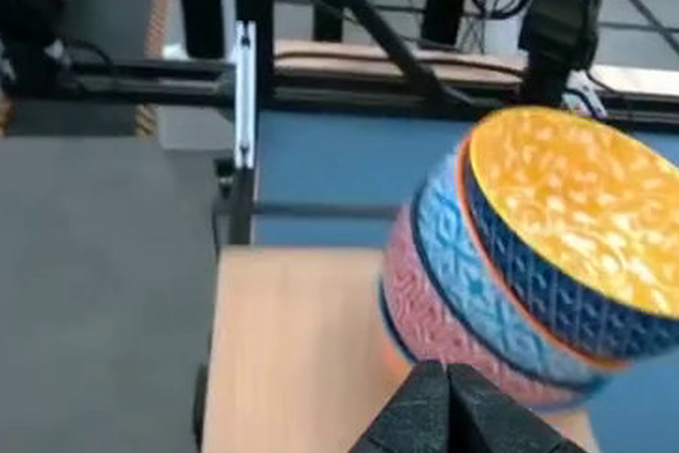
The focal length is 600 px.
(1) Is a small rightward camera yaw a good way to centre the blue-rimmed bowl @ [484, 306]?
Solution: Yes
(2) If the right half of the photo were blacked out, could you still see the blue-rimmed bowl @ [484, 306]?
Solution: No
